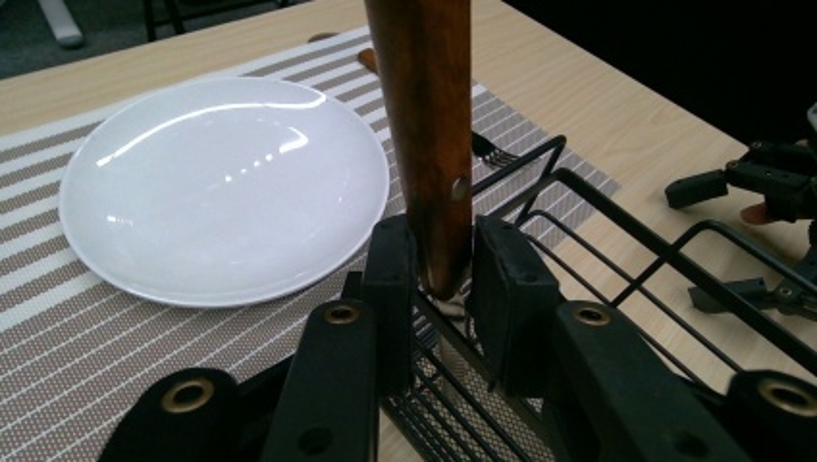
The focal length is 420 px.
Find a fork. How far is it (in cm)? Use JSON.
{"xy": [480, 147], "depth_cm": 34.5}
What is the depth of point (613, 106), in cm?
41.0
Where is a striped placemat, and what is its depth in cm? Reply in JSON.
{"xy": [91, 341], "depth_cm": 21.5}
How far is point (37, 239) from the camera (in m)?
0.245
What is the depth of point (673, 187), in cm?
32.4
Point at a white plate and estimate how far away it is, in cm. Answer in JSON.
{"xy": [226, 185], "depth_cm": 28.2}
